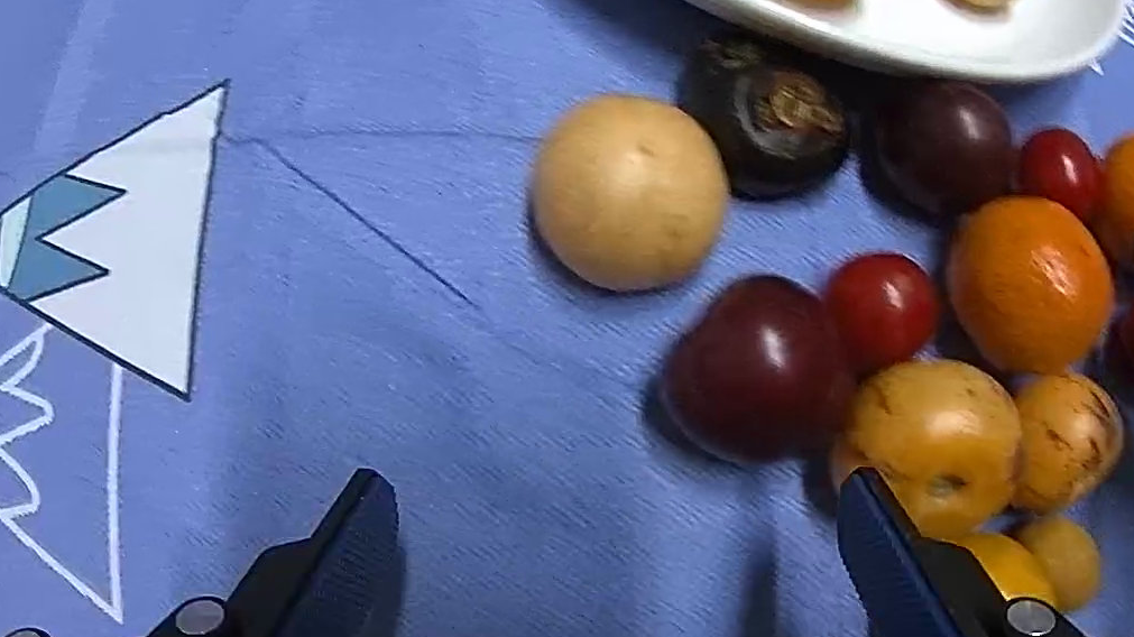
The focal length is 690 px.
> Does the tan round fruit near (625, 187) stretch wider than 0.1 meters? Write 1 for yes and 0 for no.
0
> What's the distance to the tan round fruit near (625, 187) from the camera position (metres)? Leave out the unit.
0.143
